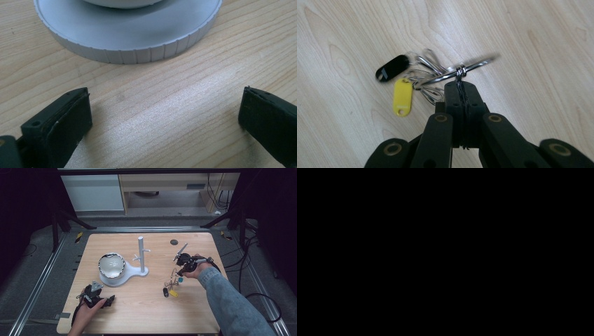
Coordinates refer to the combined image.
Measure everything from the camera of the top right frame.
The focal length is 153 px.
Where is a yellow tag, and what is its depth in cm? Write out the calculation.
Pixel: (402, 96)
Edge pixels: (400, 116), (404, 79)
Apparent size = sqrt((404 - 400)^2 + (116 - 79)^2) = 37 px
Physical size ≈ 4.7 cm
Depth = focal length * physical size / apparent size = 153 * 4.7 / 37 = 19.4 cm
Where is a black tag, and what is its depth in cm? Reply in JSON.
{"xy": [391, 69], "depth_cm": 18.8}
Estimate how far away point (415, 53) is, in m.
0.190
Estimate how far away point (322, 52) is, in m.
0.188
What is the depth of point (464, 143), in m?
0.083
